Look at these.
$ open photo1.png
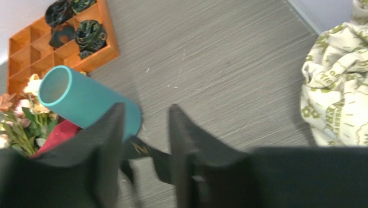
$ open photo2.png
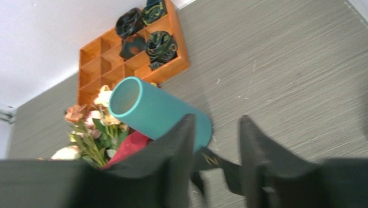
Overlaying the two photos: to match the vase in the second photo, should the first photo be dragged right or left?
right

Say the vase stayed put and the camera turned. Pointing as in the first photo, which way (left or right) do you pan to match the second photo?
left

